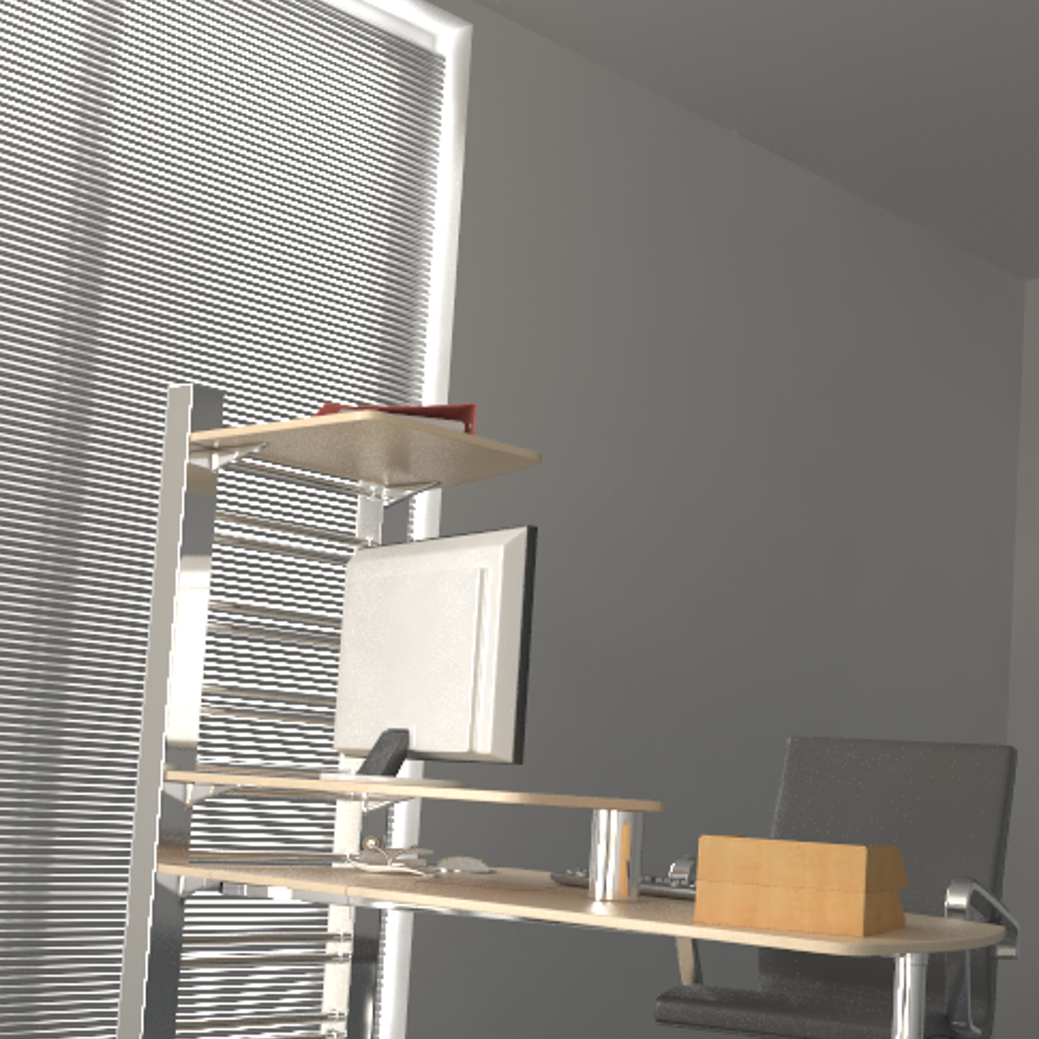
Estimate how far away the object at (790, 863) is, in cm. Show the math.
Endpoints: (698, 858), (905, 871)
Physical size: about 28.7 cm
Apparent size = sqrt((905 - 698)^2 + (871 - 858)^2) = 207 px
Focal length: about 1900 px
Distance from the camera = focal length * physical size / apparent size = 1900 * 28.7 / 207 = 263.4 cm
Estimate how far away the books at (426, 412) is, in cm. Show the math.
Endpoints: (317, 415), (476, 416)
Physical size: about 28.1 cm
Apparent size = sqrt((476 - 317)^2 + (416 - 415)^2) = 159 px
Distance from the camera = focal length * physical size / apparent size = 1900 * 28.1 / 159 = 335.8 cm
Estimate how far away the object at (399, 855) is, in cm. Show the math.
Endpoints: (347, 857), (439, 872)
Physical size: about 16.6 cm
Apparent size = sqrt((439 - 347)^2 + (872 - 857)^2) = 93 px
Distance from the camera = focal length * physical size / apparent size = 1900 * 16.6 / 93 = 339.1 cm
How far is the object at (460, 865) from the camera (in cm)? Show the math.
Endpoints: (433, 866), (491, 867)
Physical size: about 11.1 cm
Apparent size = sqrt((491 - 433)^2 + (867 - 866)^2) = 58 px
Distance from the camera = focal length * physical size / apparent size = 1900 * 11.1 / 58 = 363.6 cm
